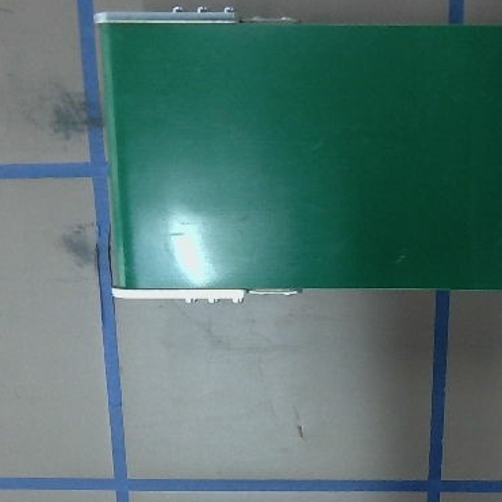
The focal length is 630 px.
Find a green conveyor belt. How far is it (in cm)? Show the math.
Pixel: (429, 158)
Endpoints: (424, 287), (427, 28)
Size in pixels = √((427 - 424)² + (287 - 28)²) = 259 px
Physical size ≈ 14.7 cm
Distance = focal length · physical size / size in pixels = 630 · 14.7 / 259 = 35.8 cm
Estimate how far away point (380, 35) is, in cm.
35.0
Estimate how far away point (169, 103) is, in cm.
35.8
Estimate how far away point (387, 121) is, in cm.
36.0
